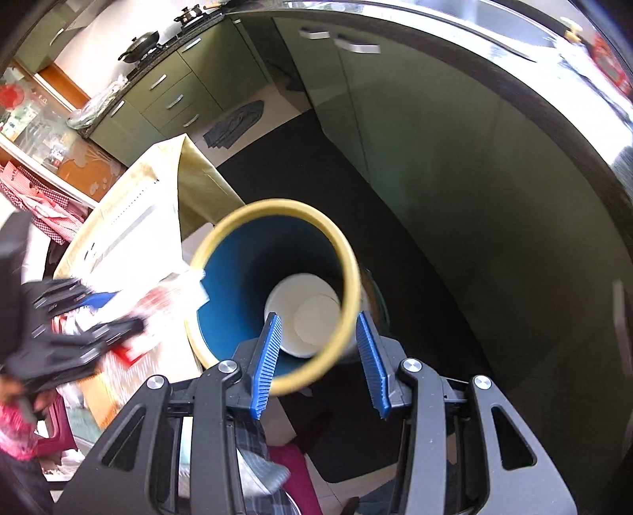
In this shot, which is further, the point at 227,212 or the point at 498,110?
the point at 227,212

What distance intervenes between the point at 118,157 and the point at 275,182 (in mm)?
1405

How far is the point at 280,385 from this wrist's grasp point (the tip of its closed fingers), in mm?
143

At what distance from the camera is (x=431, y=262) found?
2.499ft

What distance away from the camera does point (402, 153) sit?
52.9 cm

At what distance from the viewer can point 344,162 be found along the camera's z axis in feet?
3.380

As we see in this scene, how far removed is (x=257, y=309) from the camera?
0.386 m

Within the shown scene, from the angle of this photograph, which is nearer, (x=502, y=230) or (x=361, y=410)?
(x=502, y=230)

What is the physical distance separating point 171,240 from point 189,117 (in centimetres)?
168.6

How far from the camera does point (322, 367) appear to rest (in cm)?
22.3

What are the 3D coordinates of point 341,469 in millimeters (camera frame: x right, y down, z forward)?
(100, 778, 663)

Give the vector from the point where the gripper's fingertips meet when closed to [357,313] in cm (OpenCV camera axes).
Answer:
(3.9, 1.3, 10.0)

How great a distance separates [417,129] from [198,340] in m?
0.512

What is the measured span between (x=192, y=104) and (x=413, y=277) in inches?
70.67

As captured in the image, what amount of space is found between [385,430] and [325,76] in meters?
1.187

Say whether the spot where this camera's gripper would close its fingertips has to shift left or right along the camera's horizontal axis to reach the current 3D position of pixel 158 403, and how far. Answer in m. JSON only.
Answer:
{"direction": "left", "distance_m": 0.050}

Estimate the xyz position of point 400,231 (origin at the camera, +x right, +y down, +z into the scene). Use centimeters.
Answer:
(31.3, -10.8, 85.6)

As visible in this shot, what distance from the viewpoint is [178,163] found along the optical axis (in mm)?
396

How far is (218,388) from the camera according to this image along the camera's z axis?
0.212ft

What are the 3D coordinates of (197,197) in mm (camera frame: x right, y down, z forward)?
(-270, -148, 501)

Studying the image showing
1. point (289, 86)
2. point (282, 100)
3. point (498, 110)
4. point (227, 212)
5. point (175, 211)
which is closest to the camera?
point (498, 110)

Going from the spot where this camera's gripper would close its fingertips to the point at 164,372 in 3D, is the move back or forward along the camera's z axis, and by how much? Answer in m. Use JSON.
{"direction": "forward", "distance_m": 0.096}

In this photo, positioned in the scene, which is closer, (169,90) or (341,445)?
(341,445)

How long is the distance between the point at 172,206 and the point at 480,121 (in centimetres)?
46.4

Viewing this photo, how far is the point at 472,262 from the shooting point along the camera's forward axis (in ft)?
1.608

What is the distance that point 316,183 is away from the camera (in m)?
1.045

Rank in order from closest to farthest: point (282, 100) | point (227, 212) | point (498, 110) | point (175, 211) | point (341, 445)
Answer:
point (498, 110)
point (175, 211)
point (227, 212)
point (341, 445)
point (282, 100)
